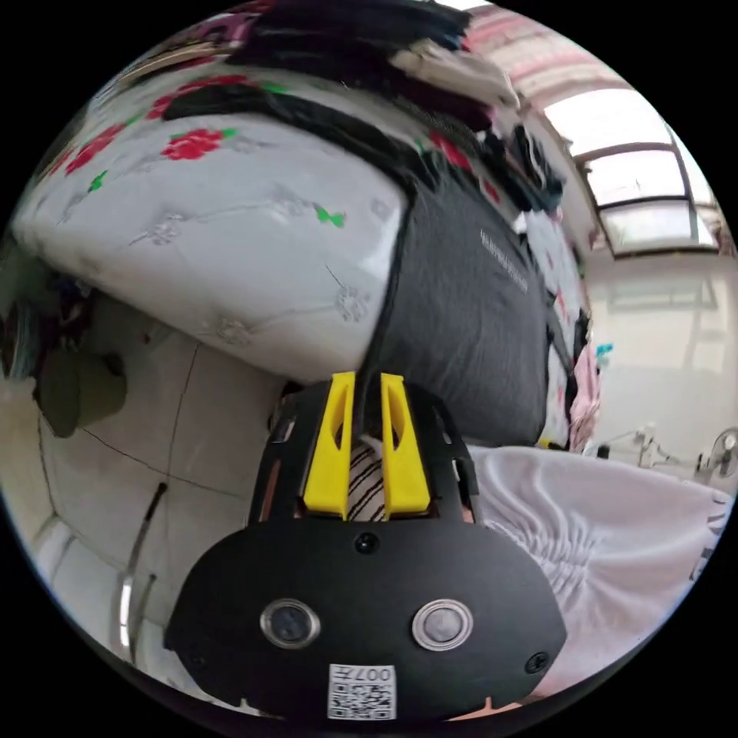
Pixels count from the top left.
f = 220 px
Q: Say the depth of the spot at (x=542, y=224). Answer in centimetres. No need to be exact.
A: 82 cm
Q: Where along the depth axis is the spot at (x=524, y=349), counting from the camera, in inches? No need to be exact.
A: 18 in
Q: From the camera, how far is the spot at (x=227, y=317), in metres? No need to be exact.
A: 0.18 m
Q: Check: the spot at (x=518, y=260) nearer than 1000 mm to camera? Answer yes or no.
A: Yes
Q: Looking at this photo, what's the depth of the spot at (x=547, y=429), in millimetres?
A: 633 mm
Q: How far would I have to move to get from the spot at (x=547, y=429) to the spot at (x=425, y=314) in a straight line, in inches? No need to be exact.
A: 29 in
